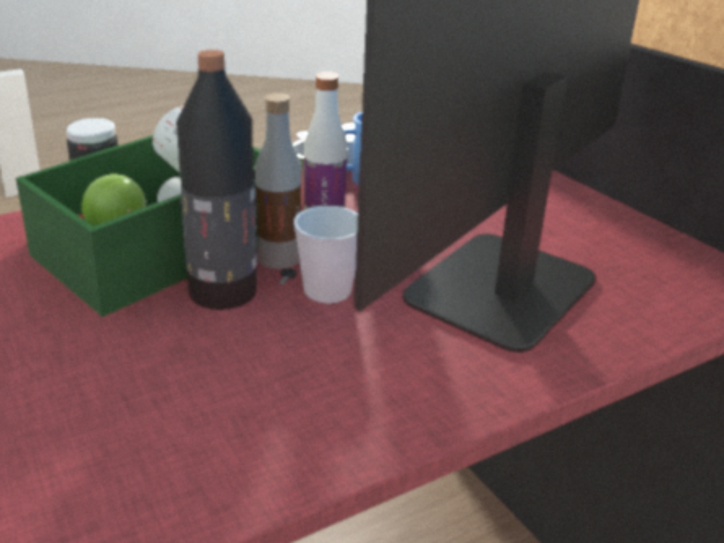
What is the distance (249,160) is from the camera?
0.847m

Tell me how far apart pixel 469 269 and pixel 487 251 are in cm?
5.6

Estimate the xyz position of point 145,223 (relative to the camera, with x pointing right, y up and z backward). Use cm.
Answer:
(-26.0, 5.6, -88.7)

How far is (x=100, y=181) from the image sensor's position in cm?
91.9

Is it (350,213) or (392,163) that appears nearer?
(392,163)

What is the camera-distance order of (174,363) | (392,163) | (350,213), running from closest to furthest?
(392,163)
(174,363)
(350,213)

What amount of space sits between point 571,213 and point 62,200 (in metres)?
0.747

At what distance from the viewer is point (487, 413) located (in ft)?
2.628

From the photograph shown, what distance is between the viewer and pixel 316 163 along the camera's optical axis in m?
1.028

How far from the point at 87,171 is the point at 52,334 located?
0.261 metres

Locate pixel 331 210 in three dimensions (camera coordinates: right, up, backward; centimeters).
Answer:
(-3.9, 7.7, -95.6)

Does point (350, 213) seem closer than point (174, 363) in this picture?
No

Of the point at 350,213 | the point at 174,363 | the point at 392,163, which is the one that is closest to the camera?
the point at 392,163

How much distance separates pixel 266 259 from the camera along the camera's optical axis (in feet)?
3.300

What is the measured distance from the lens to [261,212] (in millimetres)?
973

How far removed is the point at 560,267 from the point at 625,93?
31.2cm

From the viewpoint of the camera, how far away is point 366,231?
66.7 cm

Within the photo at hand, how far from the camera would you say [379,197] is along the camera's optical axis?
0.665m

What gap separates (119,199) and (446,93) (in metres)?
0.441

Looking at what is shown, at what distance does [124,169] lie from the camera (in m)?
1.058

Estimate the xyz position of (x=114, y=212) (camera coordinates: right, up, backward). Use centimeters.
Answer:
(-30.7, 7.2, -90.9)

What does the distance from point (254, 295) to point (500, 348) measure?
298 mm
